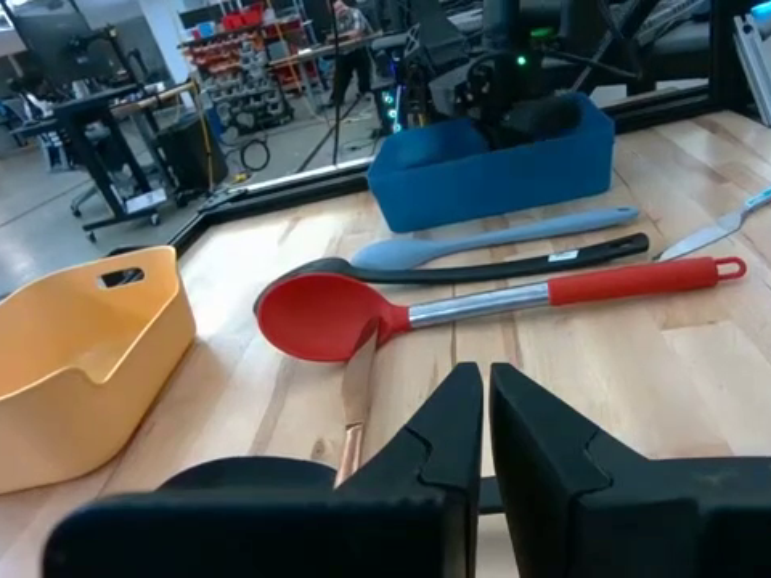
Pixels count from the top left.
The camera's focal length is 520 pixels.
would 62 centimetres of forward travel leave the gripper short of the red spoon
=> No.
The red spoon, relative to the gripper: left side or right side? Tell me briefly.
=> Confirmed: left.
